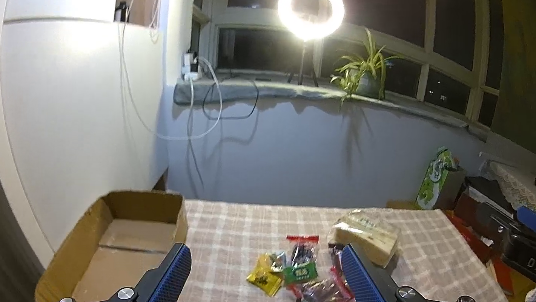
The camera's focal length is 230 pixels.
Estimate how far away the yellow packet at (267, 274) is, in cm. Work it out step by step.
Physical span ~ 4.6 cm
Opposite edges: (255, 266), (282, 284)
Apparent span = sqrt((282 - 255)**2 + (284 - 266)**2) = 32 px
Distance from the camera = focal length * physical span / apparent span = 230 * 4.6 / 32 = 33.1 cm
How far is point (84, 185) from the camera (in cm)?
36.1
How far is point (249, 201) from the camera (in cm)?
95.3
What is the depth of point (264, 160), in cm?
86.9
